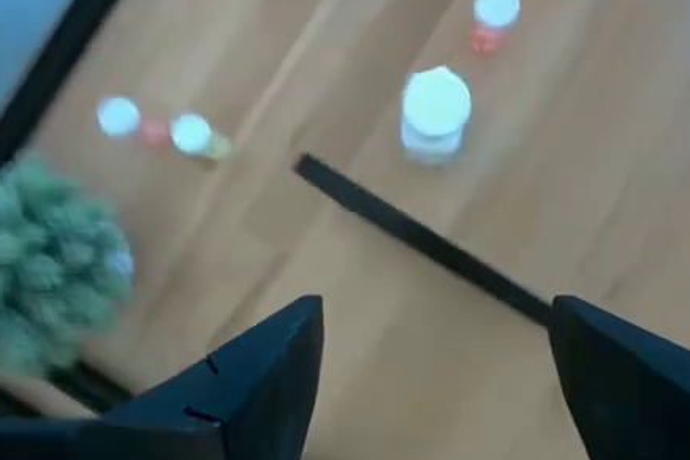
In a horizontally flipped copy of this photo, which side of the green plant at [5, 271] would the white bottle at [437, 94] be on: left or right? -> left
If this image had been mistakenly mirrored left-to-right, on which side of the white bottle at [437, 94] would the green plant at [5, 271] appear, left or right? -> right
